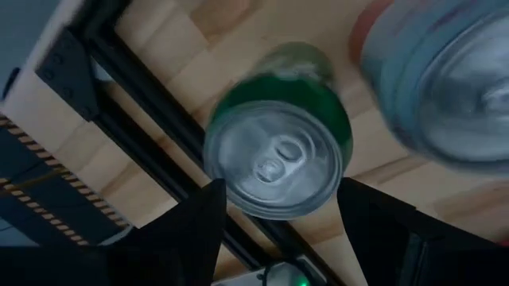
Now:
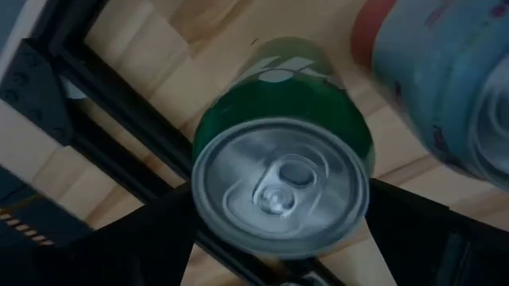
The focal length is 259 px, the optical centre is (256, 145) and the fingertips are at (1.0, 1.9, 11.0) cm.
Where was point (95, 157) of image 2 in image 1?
[115, 134]
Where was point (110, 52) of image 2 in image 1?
[135, 41]
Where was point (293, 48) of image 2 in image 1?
[301, 52]
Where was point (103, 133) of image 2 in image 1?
[123, 113]
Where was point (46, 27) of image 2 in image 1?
[85, 15]
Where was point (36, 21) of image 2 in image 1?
[77, 9]
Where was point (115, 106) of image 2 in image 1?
[137, 89]
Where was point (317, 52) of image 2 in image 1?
[320, 56]
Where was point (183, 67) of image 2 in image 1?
[199, 57]
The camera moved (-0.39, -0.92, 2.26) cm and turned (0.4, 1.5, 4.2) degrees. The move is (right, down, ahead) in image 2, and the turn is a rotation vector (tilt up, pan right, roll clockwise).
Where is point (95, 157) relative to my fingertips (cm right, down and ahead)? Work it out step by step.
Same point in image 1: (115, 134)
Lens distortion: small
Corrected for the turn = (115, 134) rotated by (-0.4, -1.5, -4.2) degrees = (106, 146)
Disparity in x = 106 - 95 = 11 px
Pixels from centre = 106 - 256 = -150 px
Depth = (focal length × move right - pixels from centre × move ahead) / disparity = (259 × (-0.39) - (-150) × 2.26) / 11 = (-101.01 - (-339)) / 11 = 237.99 / 11 = 21.6 cm
Right of the camera ≈ -13.6 cm
Down from the camera ≈ 1.0 cm
Offset = (right, down, depth) - fingertips = (-13.6, 1.0, 21.6) - (1.0, 1.9, 11.0) = (-14.6, -0.9, 10.6) cm
Between the fingers? no
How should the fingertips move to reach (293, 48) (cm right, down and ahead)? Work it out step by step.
Same point in image 1: (301, 52)
Lens distortion: small
Corrected for the turn = (301, 52) rotated by (-0.4, -1.5, -4.2) degrees = (287, 52)
Disparity in x = 287 - 293 = -6 px, too small to triangulate
Depth ≈ 13.3 cm
Right of the camera = (x - centre x) × depth / focal length = (293 - 256) × 13.3 / 259 = 1.9 cm
Down from the camera = (y - centre y) × depth / focal length = (48 - 145) × 13.3 / 259 = -5.0 cm
Offset = (right, down, depth) - fingertips = (1.9, -5.0, 13.3) - (1.0, 1.9, 11.0) = (0.9, -6.9, 2.3) cm
Between the fingers? no
